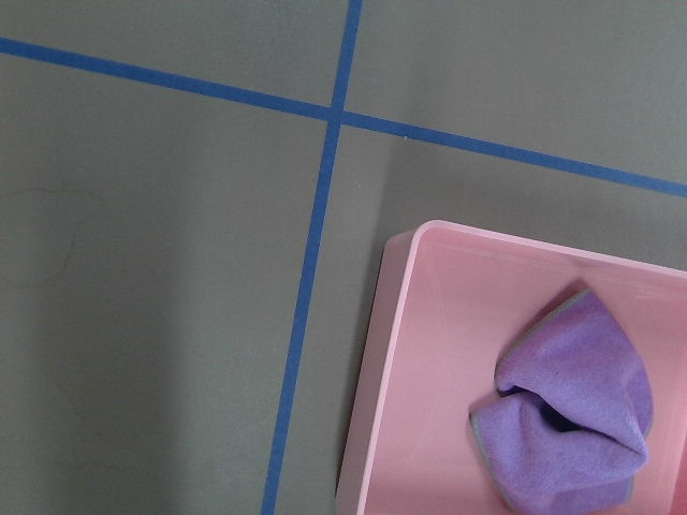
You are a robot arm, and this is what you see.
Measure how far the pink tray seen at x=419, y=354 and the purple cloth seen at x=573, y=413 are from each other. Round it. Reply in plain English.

Roughly 0.13m.

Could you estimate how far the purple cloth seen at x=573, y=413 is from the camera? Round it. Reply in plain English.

0.39m.

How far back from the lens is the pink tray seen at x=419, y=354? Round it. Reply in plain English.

Estimated at 0.39m.

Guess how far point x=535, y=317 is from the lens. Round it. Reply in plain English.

Roughly 0.41m.

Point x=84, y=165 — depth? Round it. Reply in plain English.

0.35m from the camera.

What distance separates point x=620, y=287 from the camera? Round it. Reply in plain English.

It's 0.41m away.

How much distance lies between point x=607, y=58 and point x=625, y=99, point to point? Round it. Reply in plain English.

Roughly 0.04m.

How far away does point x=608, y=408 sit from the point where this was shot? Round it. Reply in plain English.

Looks like 0.39m.

